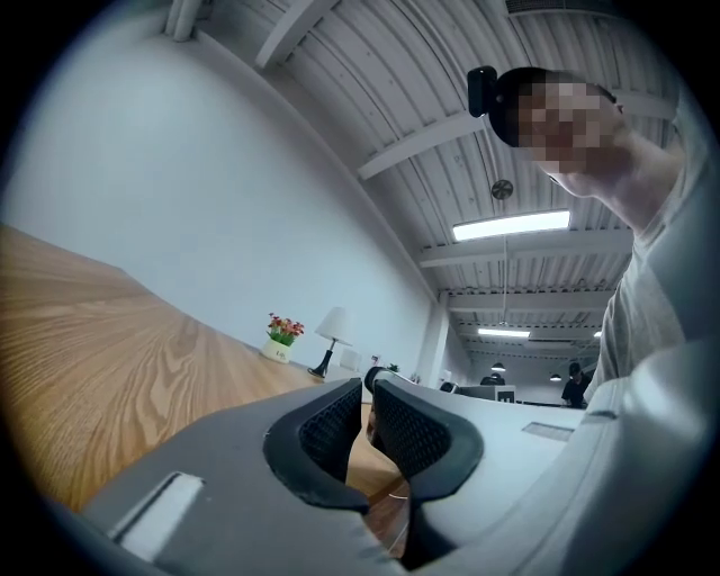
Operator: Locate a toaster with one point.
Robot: This image doesn't seem to have a toaster in it.
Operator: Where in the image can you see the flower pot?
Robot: (281,336)
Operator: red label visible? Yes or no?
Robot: No
